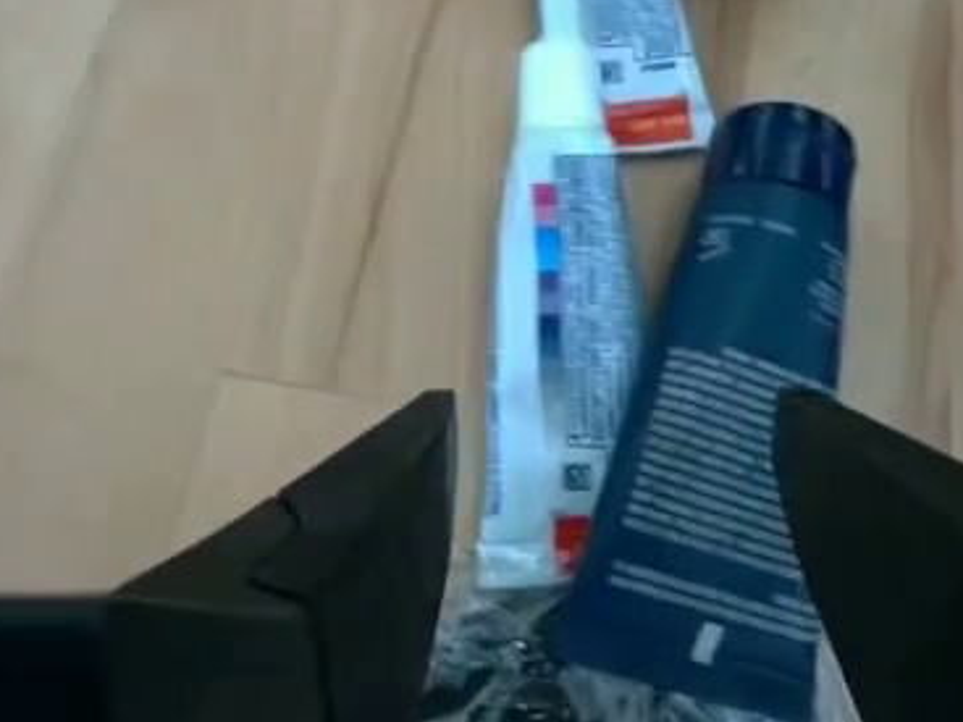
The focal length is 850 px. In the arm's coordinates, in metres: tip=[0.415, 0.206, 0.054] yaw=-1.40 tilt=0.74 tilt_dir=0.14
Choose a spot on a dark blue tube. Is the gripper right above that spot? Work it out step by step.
Dark blue tube: pixel (725, 431)
Going straight down, the gripper lands at: (589, 470)
Error right in the picture ≈ 0.021 m
Error up in the picture ≈ 0.004 m
Picture right, in the arm's axes = (cos(yaw), sin(yaw)) = (cos(-1.40), sin(-1.40)) = (0.170, -0.985)
Picture up, in the arm's axes = (-sin(yaw), cos(yaw)) = (0.985, 0.170)
Move = error right × picture right + error up × picture up = 0.021 × (0.170, -0.985) + 0.004 × (0.985, 0.170) = (0.008, -0.020) m
Goal = tip + move = (0.415, 0.206) + (0.008, -0.020) = (0.423, 0.186) m
Distance to move = √(0.008² + (-0.020)²) = 0.022 m
Lined up (within 0.02 m)? 0.022 ≥ 0.02, so no
